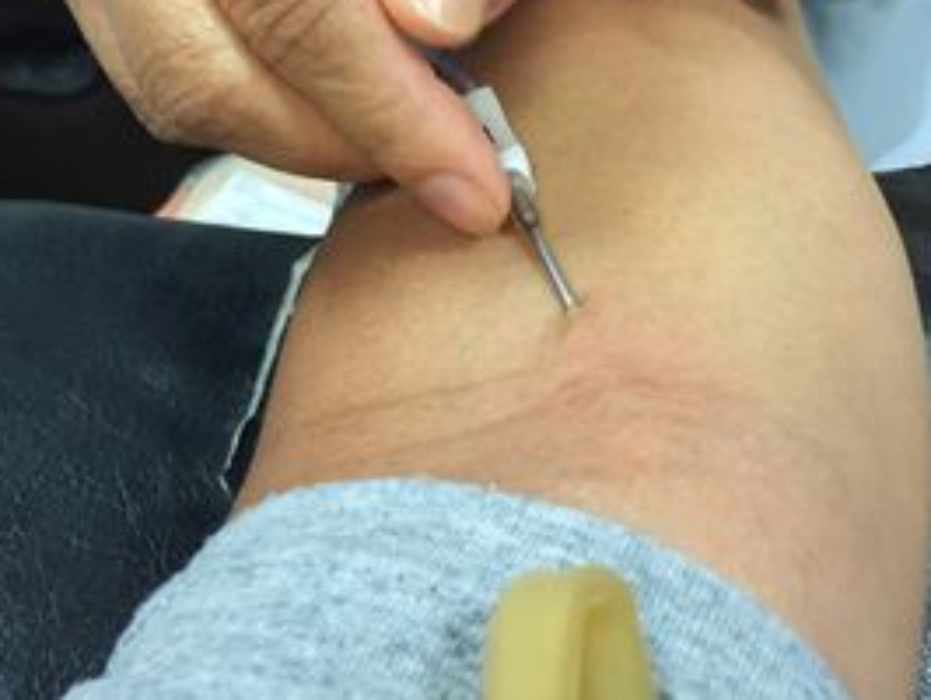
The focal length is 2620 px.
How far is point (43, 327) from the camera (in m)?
0.453
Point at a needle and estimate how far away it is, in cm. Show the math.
Position in the image: (540, 239)
Opposite edges: (512, 176), (572, 309)
Span in pixels = √((572 − 512)² + (309 − 176)²) = 146 px
Real span ≈ 2.2 cm
Distance = focal length × real span / span in pixels = 2620 × 2.2 / 146 = 39.5 cm
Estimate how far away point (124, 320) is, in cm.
46.0
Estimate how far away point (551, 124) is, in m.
0.418
